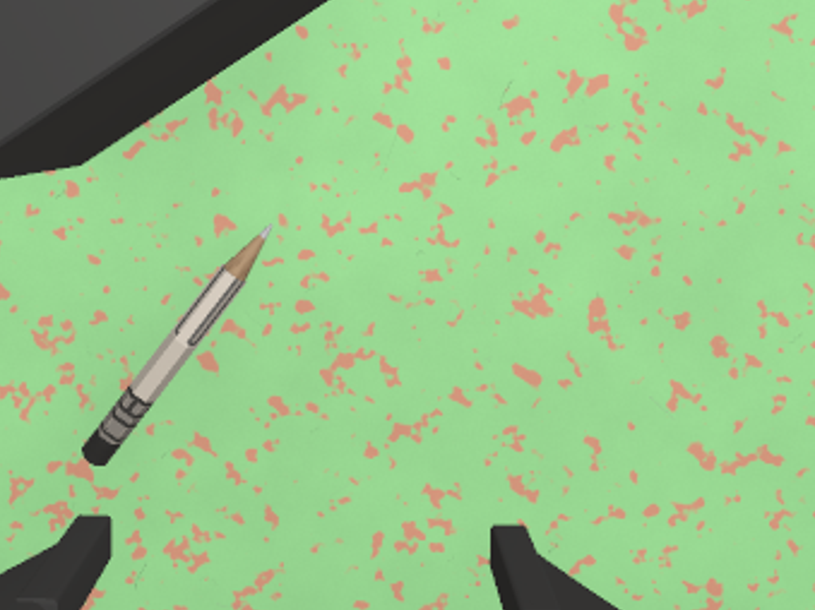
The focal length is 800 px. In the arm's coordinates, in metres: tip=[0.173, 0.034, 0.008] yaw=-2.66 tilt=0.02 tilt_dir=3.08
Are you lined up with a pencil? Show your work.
Pencil: pixel (171, 354)
Spot straight below the gripper: (315, 393)
Error right in the picture ≈ -0.041 m
Error up in the picture ≈ 0.015 m
Picture right, in the arm's axes = (cos(yaw), sin(yaw)) = (cos(-2.66), sin(-2.66)) = (-0.886, -0.463)
Picture up, in the arm's axes = (-sin(yaw), cos(yaw)) = (0.463, -0.886)
Move = error right × picture right + error up × picture up = -0.041 × (-0.886, -0.463) + 0.015 × (0.463, -0.886) = (0.043, 0.006) m
Goal = tip + move = (0.173, 0.034) + (0.043, 0.006) = (0.216, 0.040) m
Length of the move = √(0.043² + 0.006²) = 0.043 m
Lined up (within 0.02 m)? 0.043 ≥ 0.02, so no
